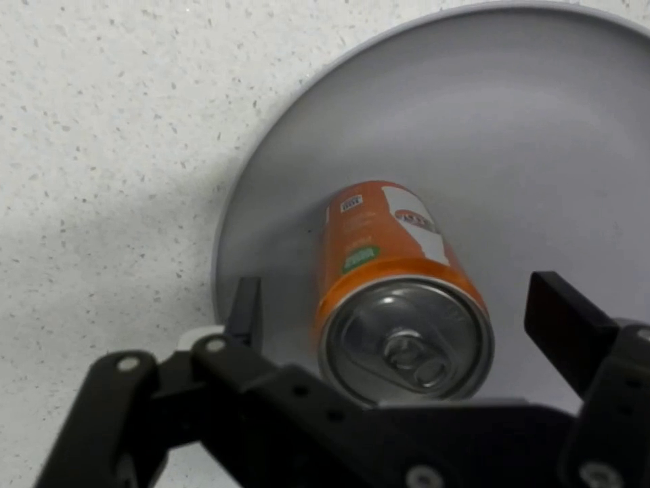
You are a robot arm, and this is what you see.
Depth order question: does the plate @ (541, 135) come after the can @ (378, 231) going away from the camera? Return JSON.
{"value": true}

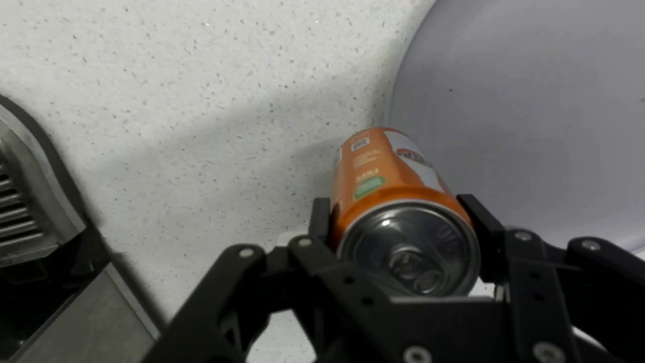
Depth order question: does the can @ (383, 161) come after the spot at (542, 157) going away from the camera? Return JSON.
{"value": false}

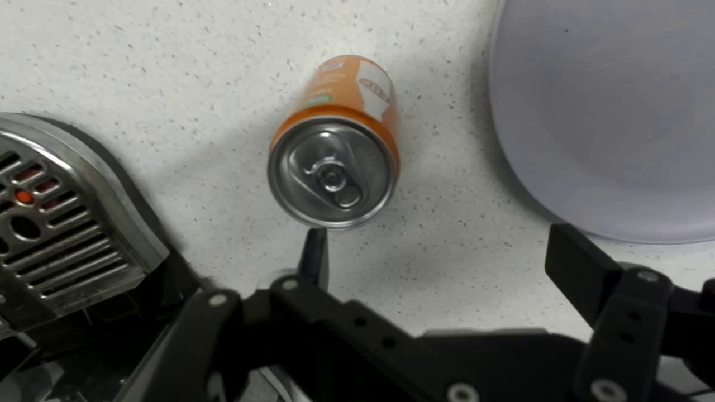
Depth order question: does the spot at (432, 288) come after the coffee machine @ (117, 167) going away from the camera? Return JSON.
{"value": true}

